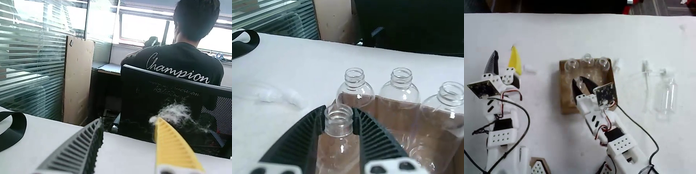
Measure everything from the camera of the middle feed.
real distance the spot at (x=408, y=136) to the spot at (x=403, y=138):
0.6 cm
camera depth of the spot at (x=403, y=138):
22.6 cm
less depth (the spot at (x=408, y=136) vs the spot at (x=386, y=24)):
The spot at (x=408, y=136)
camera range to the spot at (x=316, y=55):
45.2 cm
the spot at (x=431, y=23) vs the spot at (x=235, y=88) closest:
The spot at (x=235, y=88)
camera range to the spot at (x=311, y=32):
105.5 cm
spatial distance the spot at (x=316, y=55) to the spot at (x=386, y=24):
26.3 cm
